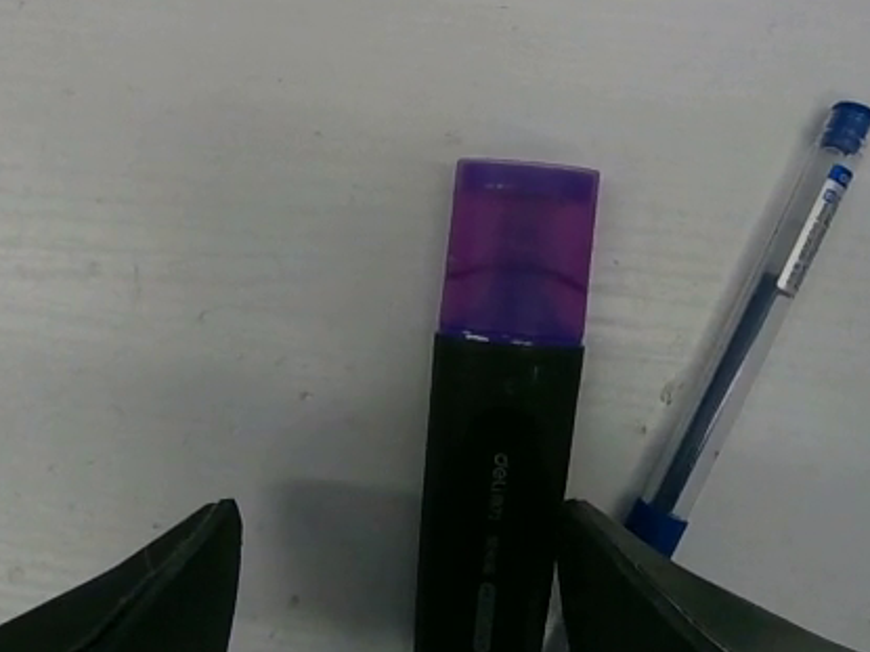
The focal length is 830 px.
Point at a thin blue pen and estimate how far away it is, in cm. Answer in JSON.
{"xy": [745, 357], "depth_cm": 16.0}
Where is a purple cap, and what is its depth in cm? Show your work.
Pixel: (518, 252)
Opposite edges: (510, 340), (527, 165)
Size in pixels = sqrt((527 - 510)**2 + (340 - 165)**2) = 176 px
Physical size ~ 3.2 cm
Distance from the camera = focal length * physical size / size in pixels = 830 * 3.2 / 176 = 15.1 cm
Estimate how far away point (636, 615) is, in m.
0.096
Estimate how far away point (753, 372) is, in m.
0.161
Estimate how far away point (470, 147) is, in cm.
15.7
